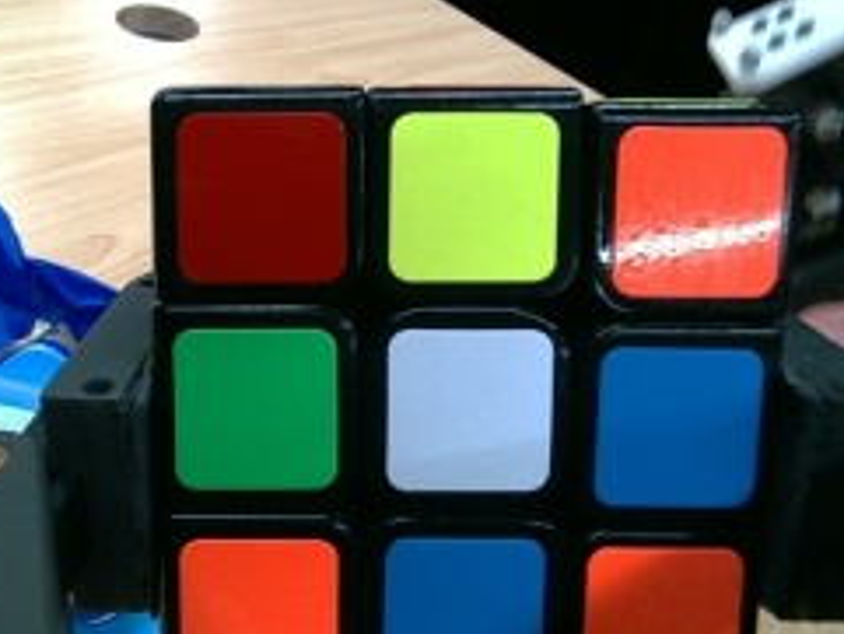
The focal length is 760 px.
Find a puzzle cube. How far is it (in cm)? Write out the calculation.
Pixel: (467, 411)
Edge pixels: (155, 395), (768, 395)
Size in pixels = 768 - 155 = 613 px
Actual size: about 5.7 cm
Depth = focal length * actual size / size in pixels = 760 * 5.7 / 613 = 7.1 cm
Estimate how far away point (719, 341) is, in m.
0.070
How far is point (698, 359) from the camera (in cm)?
7.0
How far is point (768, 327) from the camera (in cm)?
7.1
